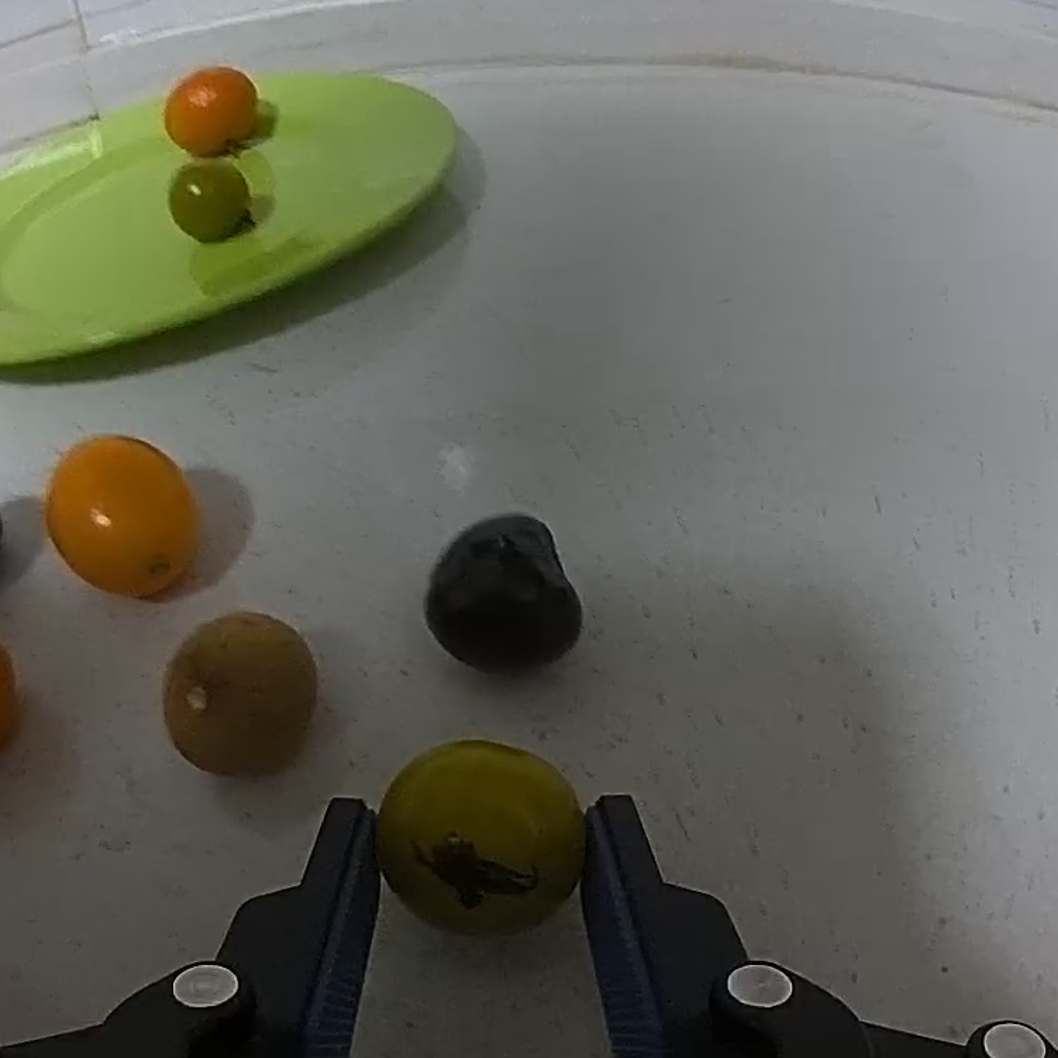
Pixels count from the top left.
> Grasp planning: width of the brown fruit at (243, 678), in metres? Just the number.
0.026
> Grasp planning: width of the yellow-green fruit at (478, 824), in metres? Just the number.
0.028
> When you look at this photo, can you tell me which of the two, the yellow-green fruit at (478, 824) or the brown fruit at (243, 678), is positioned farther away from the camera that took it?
brown fruit
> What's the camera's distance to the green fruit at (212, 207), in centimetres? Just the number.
25.6
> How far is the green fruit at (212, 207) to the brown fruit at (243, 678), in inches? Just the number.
7.5
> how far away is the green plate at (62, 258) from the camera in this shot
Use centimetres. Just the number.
27.6
